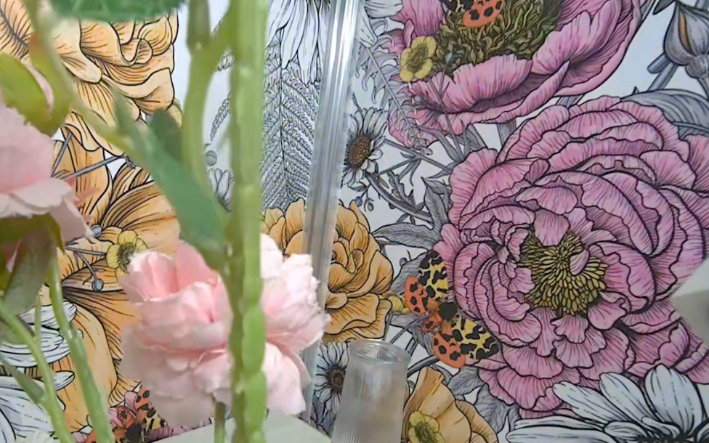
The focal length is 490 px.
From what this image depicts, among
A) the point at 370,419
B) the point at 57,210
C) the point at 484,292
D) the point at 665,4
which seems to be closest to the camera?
the point at 57,210

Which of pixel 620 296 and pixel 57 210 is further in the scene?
pixel 620 296

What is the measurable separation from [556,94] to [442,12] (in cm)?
20.2

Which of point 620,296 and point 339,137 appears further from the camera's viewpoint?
point 339,137

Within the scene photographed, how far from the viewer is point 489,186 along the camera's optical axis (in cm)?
70.6

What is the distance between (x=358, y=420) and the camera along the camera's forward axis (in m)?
0.537

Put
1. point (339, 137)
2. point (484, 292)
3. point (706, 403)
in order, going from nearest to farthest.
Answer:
point (706, 403)
point (484, 292)
point (339, 137)

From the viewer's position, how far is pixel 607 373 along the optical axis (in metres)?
0.619

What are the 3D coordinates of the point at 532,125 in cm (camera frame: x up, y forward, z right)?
(10.9, 67.9, 21.0)

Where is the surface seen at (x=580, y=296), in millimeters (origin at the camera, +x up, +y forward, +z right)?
(-85, 638, 255)

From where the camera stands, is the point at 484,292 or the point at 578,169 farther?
the point at 484,292

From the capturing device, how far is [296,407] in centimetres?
16.0

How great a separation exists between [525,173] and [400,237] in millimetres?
192

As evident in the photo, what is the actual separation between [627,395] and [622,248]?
153 millimetres

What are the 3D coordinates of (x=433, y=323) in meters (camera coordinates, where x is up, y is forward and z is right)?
(-0.141, 0.744, 0.106)

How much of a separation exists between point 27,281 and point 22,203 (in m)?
0.029

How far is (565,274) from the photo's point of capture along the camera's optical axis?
2.131 ft

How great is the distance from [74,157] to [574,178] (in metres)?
0.591

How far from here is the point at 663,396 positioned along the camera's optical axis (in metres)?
0.589

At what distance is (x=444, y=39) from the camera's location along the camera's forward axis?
0.752m

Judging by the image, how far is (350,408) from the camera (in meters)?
0.542

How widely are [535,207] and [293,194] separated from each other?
1.171ft

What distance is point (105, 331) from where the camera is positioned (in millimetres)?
578
